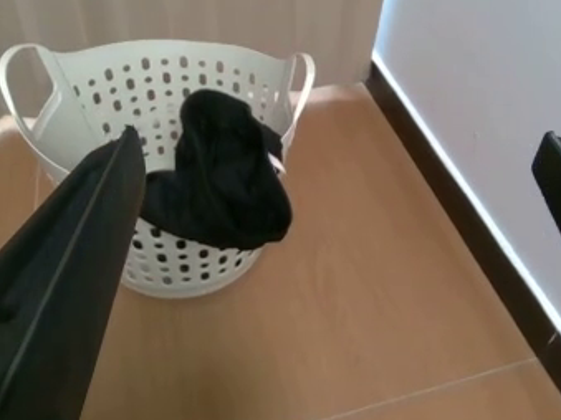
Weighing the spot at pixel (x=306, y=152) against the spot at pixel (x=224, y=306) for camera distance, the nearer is the spot at pixel (x=224, y=306).
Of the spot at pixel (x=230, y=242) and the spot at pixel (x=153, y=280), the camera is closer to the spot at pixel (x=230, y=242).
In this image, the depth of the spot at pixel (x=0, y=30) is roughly 1051 mm.
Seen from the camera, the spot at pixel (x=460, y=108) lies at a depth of 1020 mm.
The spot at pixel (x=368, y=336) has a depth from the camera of 944 mm.
